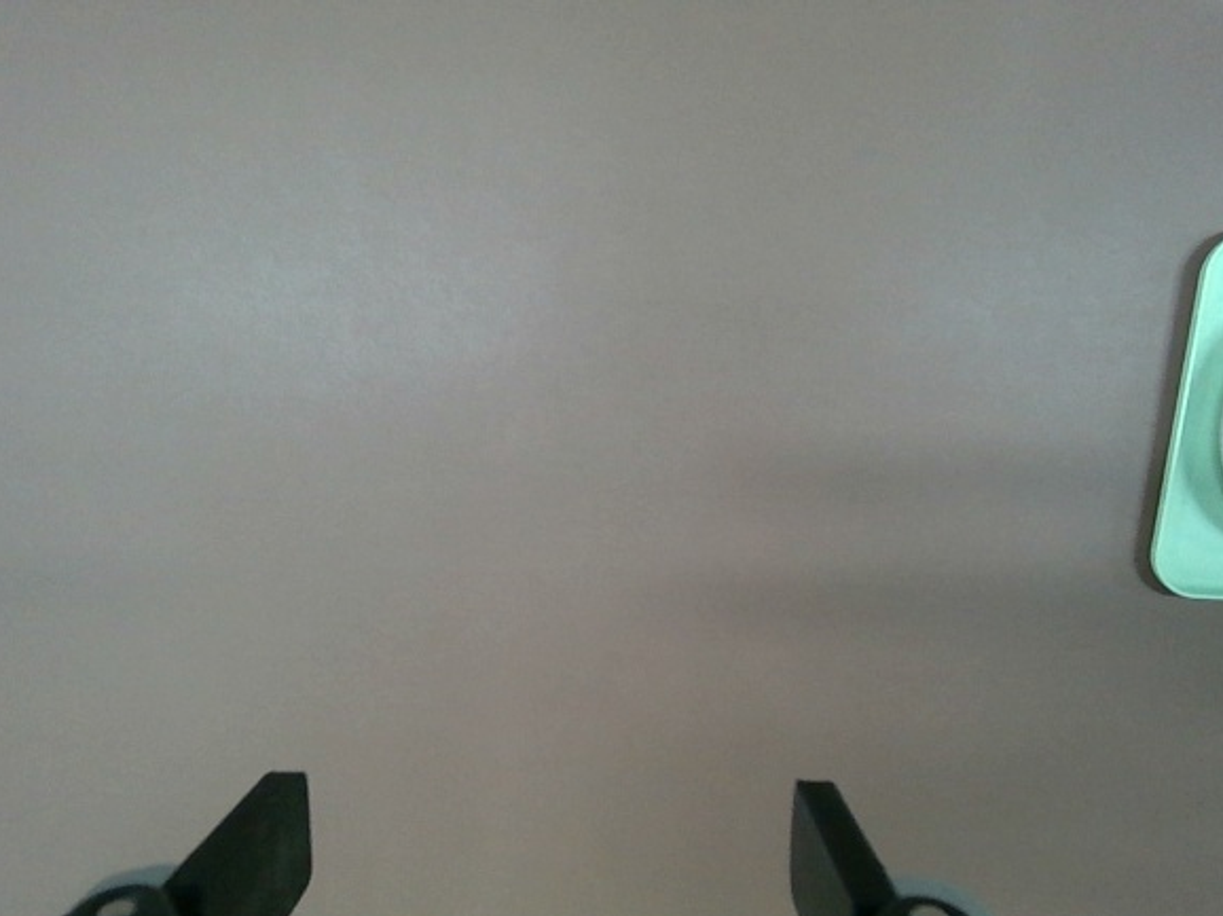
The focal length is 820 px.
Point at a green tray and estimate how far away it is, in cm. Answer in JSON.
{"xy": [1211, 555], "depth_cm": 60.3}
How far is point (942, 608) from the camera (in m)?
0.621
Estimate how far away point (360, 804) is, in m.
0.655
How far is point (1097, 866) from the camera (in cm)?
65.2
